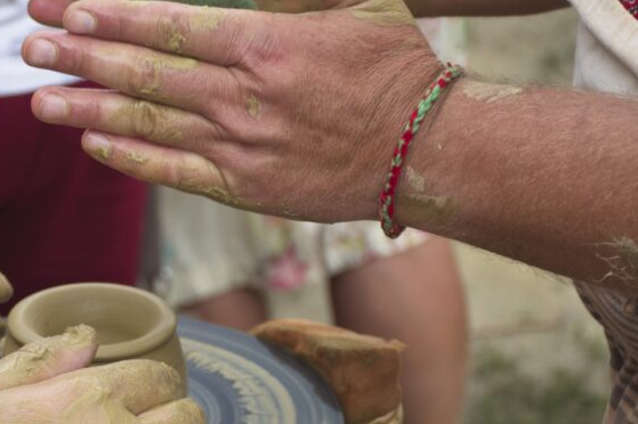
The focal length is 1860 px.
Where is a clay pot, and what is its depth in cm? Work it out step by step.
Pixel: (103, 312)
Endpoints: (11, 310), (176, 332)
Span in pixels = √((176 − 11)² + (332 − 310)²) = 166 px
Real span ≈ 8.2 cm
Depth = focal length × real span / span in pixels = 1860 × 8.2 / 166 = 91.9 cm
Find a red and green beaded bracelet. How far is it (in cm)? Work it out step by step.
Pixel: (403, 149)
Endpoints: (380, 225), (450, 63)
Span in pixels = √((450 − 380)² + (225 − 63)²) = 176 px
Real span ≈ 7.8 cm
Depth = focal length × real span / span in pixels = 1860 × 7.8 / 176 = 82.4 cm
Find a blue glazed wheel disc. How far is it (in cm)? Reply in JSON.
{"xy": [221, 381], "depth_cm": 95.1}
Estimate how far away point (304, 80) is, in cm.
83.1
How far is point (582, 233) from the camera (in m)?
0.790
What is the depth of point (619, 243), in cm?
78.1
